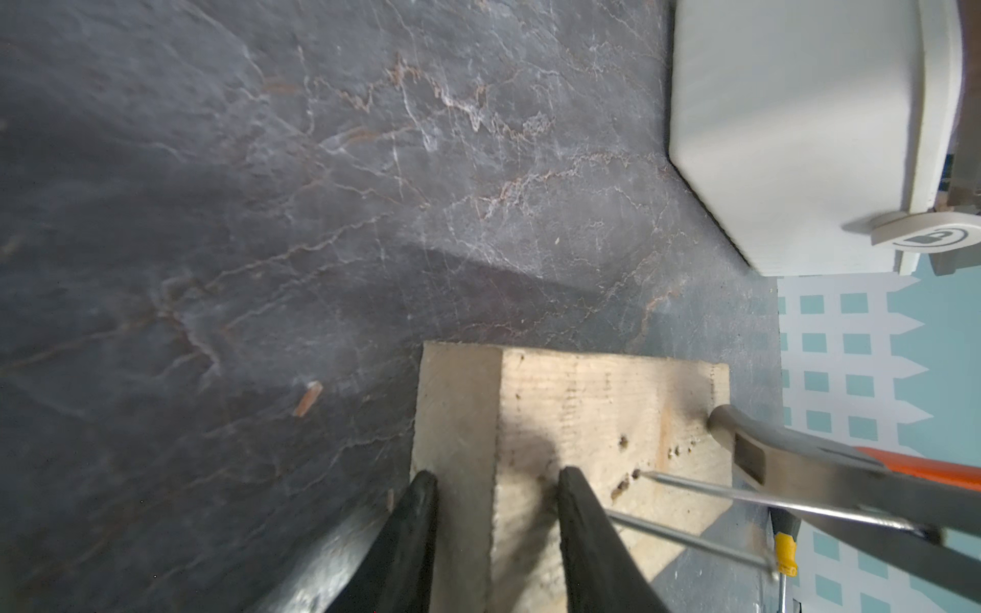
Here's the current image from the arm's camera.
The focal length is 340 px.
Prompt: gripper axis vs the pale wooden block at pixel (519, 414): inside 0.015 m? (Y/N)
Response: N

